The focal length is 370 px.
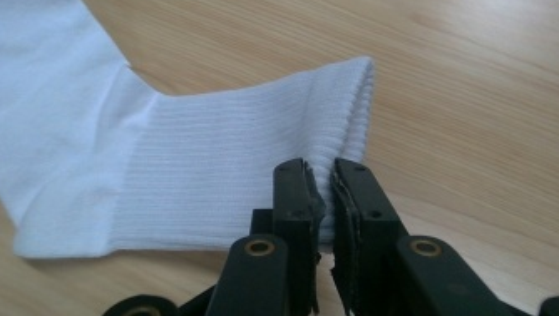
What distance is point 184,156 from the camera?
6.14 inches

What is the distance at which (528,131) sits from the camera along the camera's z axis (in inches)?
6.44

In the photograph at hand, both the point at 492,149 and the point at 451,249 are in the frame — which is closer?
the point at 451,249

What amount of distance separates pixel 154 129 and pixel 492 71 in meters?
0.167

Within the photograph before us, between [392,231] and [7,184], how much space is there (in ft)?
0.559

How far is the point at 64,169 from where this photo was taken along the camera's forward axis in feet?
0.537

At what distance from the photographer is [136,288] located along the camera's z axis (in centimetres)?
14.1

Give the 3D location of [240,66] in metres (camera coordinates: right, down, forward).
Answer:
(-0.020, -0.048, 0.192)

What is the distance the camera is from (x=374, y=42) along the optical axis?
0.193m

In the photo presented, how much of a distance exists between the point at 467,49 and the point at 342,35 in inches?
2.57

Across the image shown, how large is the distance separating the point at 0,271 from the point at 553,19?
292 millimetres

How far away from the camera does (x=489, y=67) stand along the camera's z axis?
0.181 m

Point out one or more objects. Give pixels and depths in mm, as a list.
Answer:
- ribbed cuff [335, 111]: 110 mm

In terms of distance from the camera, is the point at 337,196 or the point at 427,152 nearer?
the point at 337,196

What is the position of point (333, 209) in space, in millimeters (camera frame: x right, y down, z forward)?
(14, 13, 92)

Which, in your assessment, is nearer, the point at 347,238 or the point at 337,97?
the point at 347,238

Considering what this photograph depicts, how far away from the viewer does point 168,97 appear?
17.8 cm

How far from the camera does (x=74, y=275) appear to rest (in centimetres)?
14.5
